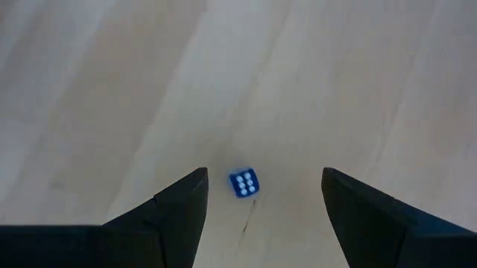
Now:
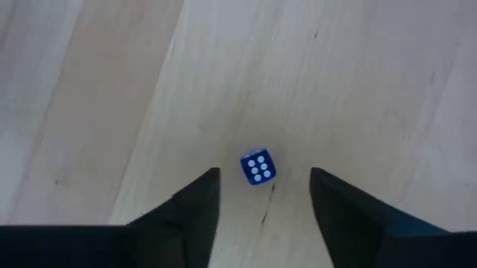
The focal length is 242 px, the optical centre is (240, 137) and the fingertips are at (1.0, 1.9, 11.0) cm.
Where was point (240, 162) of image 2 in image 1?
[228, 177]
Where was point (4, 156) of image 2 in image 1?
[3, 156]
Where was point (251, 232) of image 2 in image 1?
[232, 240]
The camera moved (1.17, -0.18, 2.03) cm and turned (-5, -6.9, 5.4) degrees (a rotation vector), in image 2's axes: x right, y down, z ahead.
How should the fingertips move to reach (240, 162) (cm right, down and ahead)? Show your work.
In image 1: (228, 177)
Lens distortion: small
Corrected for the turn = (228, 177) rotated by (5, 6.9, -5.4) degrees = (260, 155)
Shift in x = 260 − 240 = 20 px
Pixels from centre = 260 − 240 = 20 px
Depth = (focal length × move right − pixels from centre × move ahead) / shift = (242 × 1.17 − 20 × 2.03) / 20 = (283.14 − 40.6) / 20 = 242.54 / 20 = 12.1 cm
Right of the camera = (x − centre x) × depth / focal length = (240 − 240) × 12.1 / 242 = 0.0 cm
Down from the camera = (y − centre y) × depth / focal length = (162 − 137) × 12.1 / 242 = 1.2 cm
Offset = (right, down, depth) − fingertips = (0.0, 1.2, 12.1) − (1.0, 1.9, 11.0) = (-1.0, -0.7, 1.1) cm
Would the fingertips close on that exact spot? maybe
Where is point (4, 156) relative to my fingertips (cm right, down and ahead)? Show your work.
In image 1: (3, 156)
Lens distortion: small
Corrected for the turn = (3, 156) rotated by (5, 6.9, -5.4) degrees = (57, 153)
Shift in x = 57 − 4 = 53 px
Pixels from centre = 57 − 240 = -183 px
Depth = (focal length × move right − pixels from centre × move ahead) / shift = (242 × 1.17 − (-183) × 2.03) / 53 = (283.14 − (-371.49)) / 53 = 654.63 / 53 = 12.4 cm
Right of the camera ≈ -12.3 cm
Down from the camera ≈ 1.0 cm
Offset = (right, down, depth) − fingertips = (-12.3, 1.0, 12.4) − (1.0, 1.9, 11.0) = (-13.3, -0.9, 1.4) cm
Would the fingertips close on that exact spot? no
